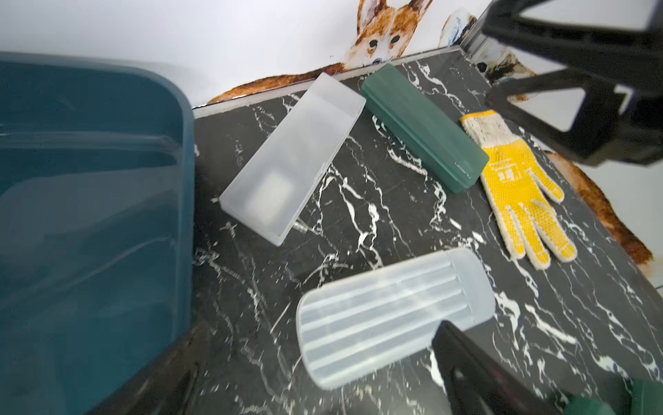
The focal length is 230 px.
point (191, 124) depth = 18.9 cm
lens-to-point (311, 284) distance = 23.4 cm
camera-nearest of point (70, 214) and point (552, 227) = Point (70, 214)
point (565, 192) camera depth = 37.3 cm
